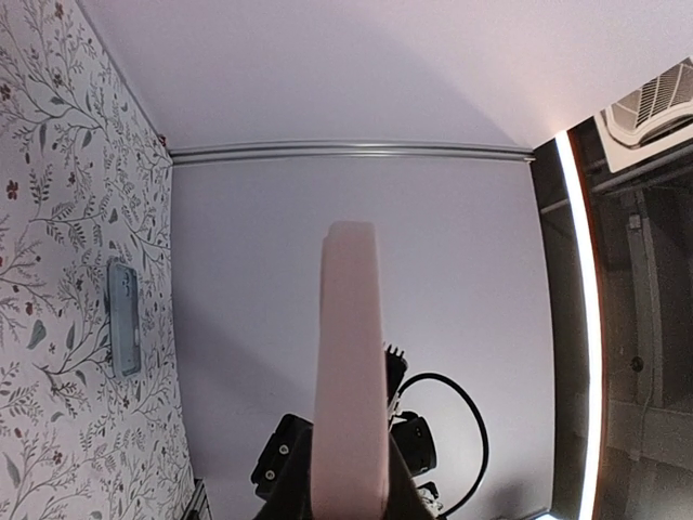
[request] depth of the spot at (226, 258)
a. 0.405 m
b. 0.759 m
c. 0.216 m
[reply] b
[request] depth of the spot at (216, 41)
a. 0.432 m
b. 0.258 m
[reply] a
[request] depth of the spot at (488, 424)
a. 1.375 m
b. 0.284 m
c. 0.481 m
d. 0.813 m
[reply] d
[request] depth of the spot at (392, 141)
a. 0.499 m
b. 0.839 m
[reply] b
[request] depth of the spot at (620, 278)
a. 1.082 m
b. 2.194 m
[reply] b
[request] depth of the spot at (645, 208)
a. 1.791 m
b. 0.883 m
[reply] a
